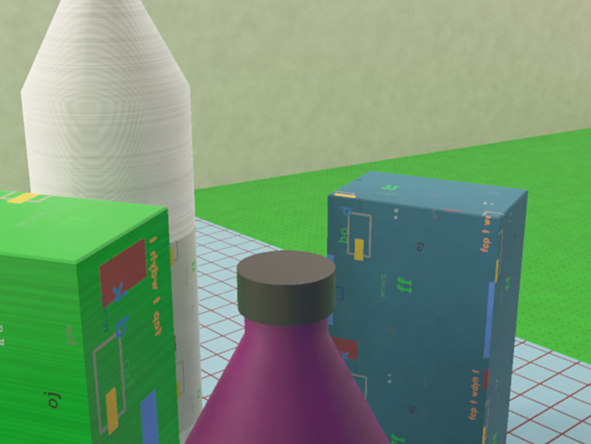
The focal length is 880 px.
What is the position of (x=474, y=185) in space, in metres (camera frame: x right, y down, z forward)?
(0.105, -0.022, 0.519)

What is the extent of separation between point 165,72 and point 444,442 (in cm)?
26.1

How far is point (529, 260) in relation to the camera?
273.3cm

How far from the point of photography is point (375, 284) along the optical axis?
502 millimetres

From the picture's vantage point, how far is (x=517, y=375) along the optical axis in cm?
65.4

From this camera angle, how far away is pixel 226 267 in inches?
34.27

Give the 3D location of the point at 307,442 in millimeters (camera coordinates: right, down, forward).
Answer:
(4, 65, 257)

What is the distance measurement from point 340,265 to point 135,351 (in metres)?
0.21

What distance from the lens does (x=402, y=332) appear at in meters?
0.50

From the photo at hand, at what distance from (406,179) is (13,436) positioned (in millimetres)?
298

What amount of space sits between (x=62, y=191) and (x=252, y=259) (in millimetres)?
203

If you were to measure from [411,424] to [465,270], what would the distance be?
105mm

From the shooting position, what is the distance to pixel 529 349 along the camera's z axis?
2.279ft

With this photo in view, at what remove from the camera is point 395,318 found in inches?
19.73

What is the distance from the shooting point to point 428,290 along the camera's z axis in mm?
487

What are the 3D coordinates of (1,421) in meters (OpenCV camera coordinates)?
(-0.102, 0.070, 0.303)

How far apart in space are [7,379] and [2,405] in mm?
11

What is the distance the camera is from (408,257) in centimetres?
48.7
